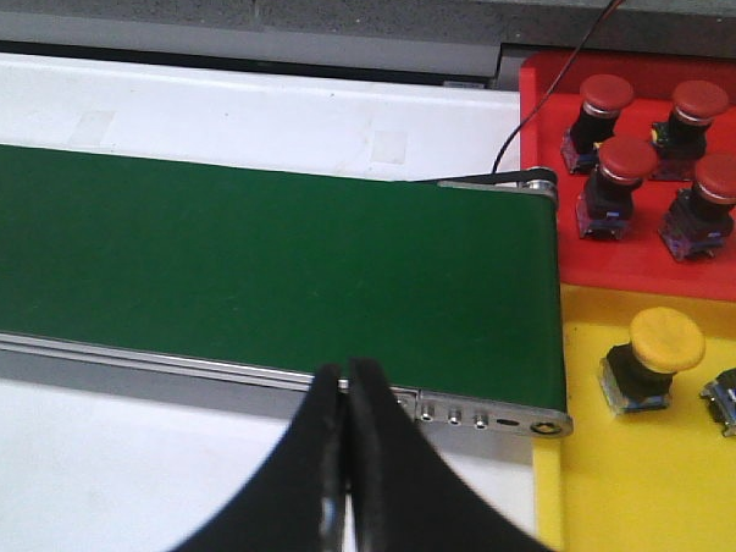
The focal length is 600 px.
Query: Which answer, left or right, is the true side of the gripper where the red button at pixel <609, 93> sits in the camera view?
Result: right
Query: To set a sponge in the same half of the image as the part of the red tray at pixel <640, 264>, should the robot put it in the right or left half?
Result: right
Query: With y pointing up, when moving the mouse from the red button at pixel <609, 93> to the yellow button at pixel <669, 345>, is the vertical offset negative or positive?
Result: negative
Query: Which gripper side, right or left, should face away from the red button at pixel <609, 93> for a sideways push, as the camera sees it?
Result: left
